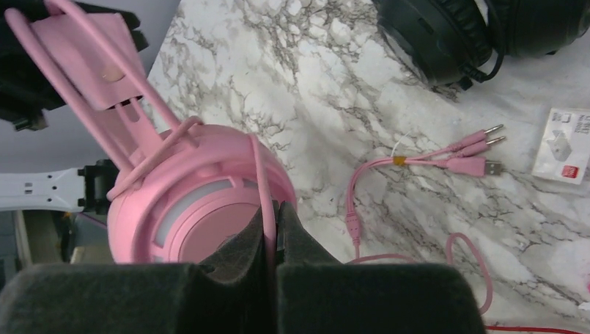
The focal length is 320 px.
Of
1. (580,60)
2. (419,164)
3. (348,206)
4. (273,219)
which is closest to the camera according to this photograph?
(273,219)

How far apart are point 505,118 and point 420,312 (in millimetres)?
306

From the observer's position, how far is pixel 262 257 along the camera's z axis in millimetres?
85

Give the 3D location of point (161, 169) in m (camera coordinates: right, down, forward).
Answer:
(-0.067, 0.001, 0.158)

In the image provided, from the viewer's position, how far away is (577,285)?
9.54 inches

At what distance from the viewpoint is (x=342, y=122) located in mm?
379

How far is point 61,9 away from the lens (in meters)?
0.190

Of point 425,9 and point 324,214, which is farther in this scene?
point 324,214

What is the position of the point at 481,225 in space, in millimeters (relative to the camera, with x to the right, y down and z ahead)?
(167, 52, 284)

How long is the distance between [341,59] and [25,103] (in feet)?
1.009

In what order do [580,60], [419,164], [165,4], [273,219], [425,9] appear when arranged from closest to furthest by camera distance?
[273,219] → [425,9] → [580,60] → [419,164] → [165,4]

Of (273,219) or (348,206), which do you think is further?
(348,206)

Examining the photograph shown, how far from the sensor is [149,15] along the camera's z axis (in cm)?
65.2

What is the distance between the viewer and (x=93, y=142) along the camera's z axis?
78.2cm

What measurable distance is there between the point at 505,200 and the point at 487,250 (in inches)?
1.83

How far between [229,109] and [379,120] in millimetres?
257

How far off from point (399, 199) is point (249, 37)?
333 mm

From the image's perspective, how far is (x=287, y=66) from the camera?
43.8 cm

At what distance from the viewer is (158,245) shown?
0.523ft

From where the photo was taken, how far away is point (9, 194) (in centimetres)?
42.1

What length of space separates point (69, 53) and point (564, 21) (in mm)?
300

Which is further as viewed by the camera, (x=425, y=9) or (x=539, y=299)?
(x=539, y=299)

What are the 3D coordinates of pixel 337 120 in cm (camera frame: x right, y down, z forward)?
(5.1, -5.6, 38.4)
